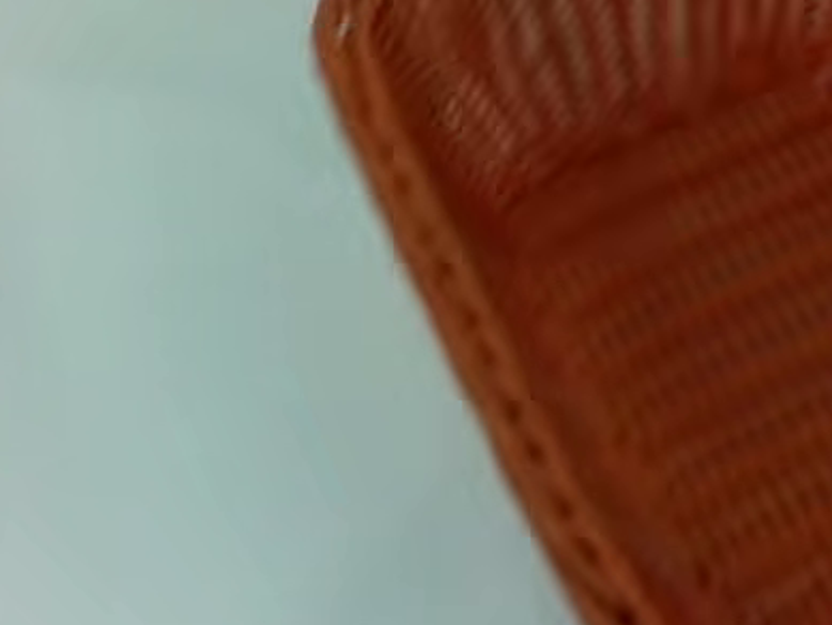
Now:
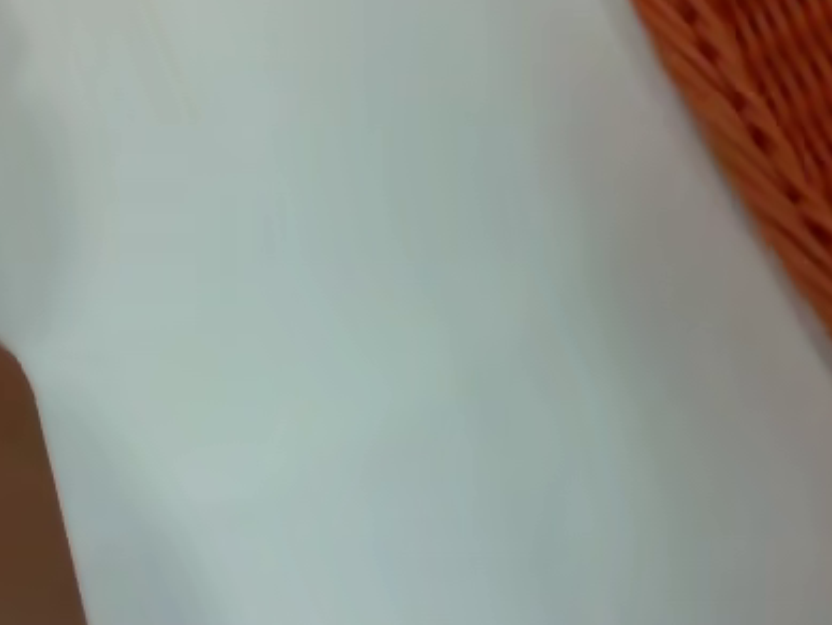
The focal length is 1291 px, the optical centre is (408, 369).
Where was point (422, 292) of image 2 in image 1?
[247, 548]
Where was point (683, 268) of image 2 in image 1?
[502, 525]
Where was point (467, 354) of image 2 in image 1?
[288, 616]
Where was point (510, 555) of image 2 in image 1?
out of view
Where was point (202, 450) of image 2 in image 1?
out of view
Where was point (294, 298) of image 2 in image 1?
[119, 555]
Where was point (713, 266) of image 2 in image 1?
hidden
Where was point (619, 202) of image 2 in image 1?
[443, 454]
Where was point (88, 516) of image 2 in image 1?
out of view
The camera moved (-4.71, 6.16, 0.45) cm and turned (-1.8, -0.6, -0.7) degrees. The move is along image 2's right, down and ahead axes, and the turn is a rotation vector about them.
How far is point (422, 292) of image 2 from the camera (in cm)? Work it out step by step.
In image 1: (247, 548)
Lens distortion: small
Corrected for the turn = (247, 548) rotated by (1.8, 0.6, 0.7) degrees = (259, 505)
Disparity in y = 505 − 292 = 213 px
Pixels from centre = 505 − 369 = 136 px
Depth = (focal length × move down − pixels from centre × move ahead) / disparity = (1291 × 6.16 − 136 × 0.45) / 213 = (7952.56 − 61.2) / 213 = 7891.36 / 213 = 37.0 cm
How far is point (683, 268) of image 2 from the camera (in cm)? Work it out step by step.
In image 1: (502, 525)
Lens distortion: small
Corrected for the turn = (502, 525) rotated by (1.8, 0.6, 0.7) degrees = (514, 485)
Disparity in y = 485 − 268 = 217 px
Pixels from centre = 485 − 369 = 116 px
Depth = (focal length × move down − pixels from centre × move ahead) / disparity = (1291 × 6.16 − 116 × 0.45) / 217 = (7952.56 − 52.2) / 217 = 7900.36 / 217 = 36.4 cm
